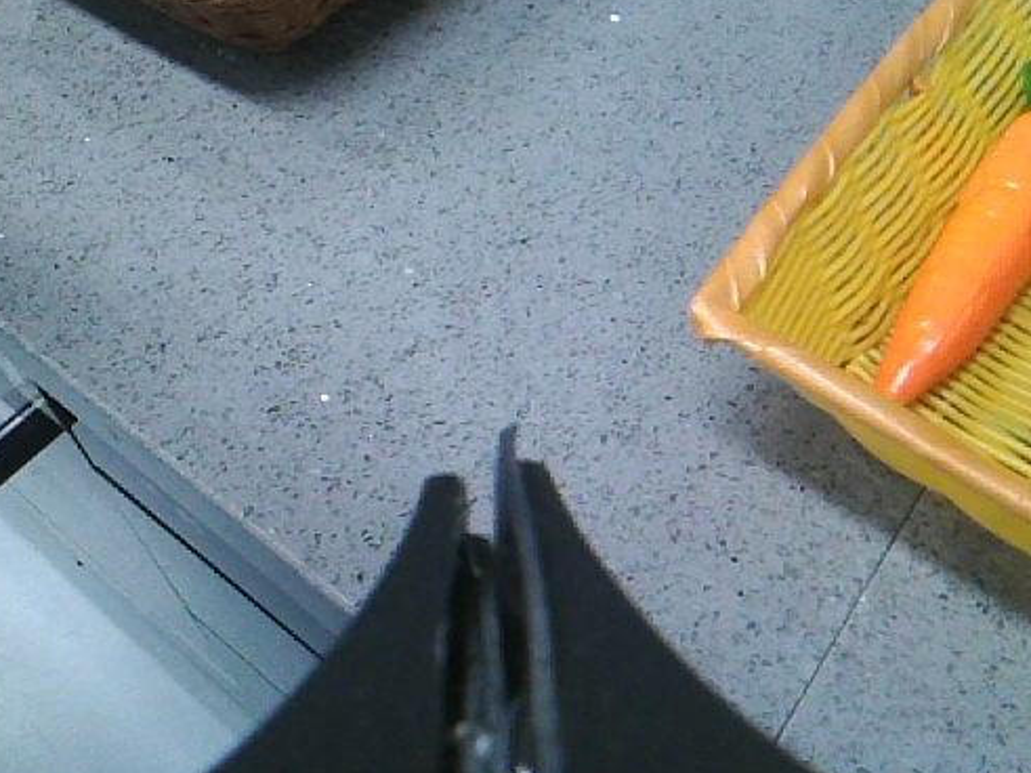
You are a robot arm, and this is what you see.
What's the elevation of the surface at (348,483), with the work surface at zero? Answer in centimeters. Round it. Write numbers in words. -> Zero centimetres.
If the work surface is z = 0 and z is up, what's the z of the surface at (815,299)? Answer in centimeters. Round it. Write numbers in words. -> Four centimetres.
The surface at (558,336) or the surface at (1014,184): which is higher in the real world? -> The surface at (1014,184).
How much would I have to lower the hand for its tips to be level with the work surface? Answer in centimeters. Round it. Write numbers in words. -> Nineteen centimetres.
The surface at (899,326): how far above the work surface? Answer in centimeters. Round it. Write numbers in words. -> Three centimetres.
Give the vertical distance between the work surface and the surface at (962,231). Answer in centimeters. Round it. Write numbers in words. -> Four centimetres.
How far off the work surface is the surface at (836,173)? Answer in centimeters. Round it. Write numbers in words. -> Six centimetres.
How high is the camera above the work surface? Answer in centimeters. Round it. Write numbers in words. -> Thirty centimetres.
